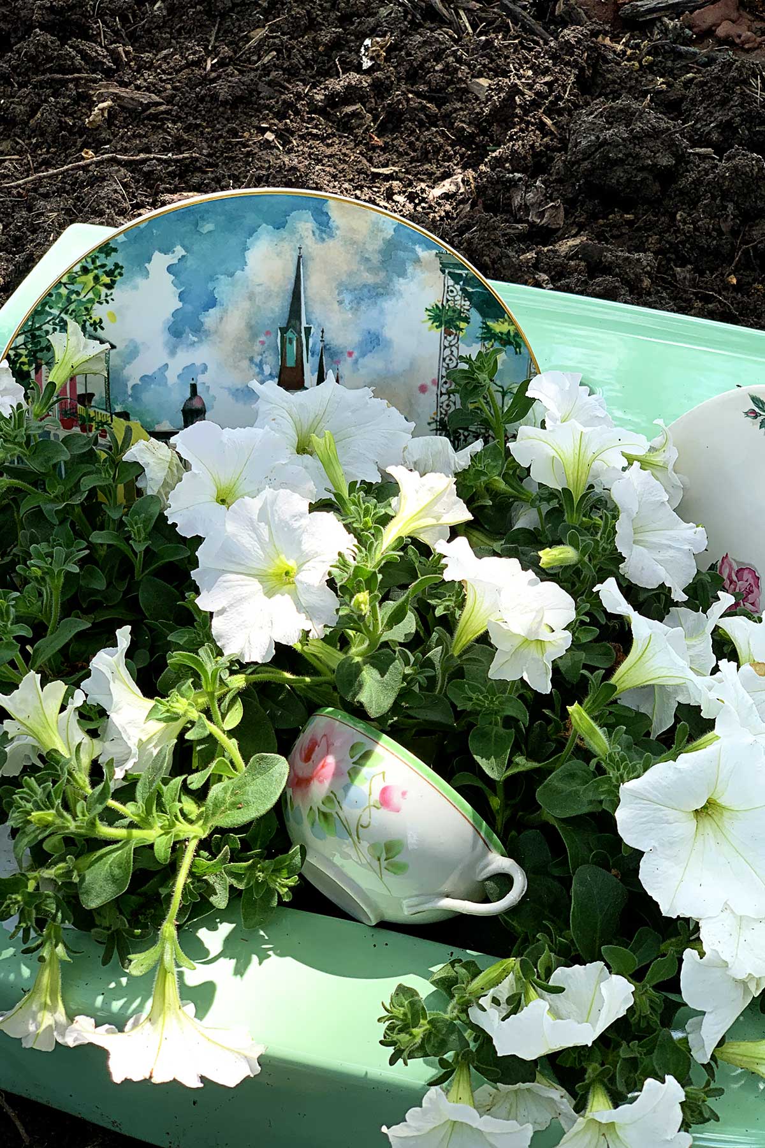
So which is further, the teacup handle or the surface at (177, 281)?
the surface at (177, 281)
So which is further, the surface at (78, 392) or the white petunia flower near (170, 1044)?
the surface at (78, 392)
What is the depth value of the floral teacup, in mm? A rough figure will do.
approx. 661 millimetres
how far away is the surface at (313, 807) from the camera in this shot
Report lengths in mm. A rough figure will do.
approx. 678 millimetres
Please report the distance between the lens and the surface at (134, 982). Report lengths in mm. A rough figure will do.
approx. 656 millimetres
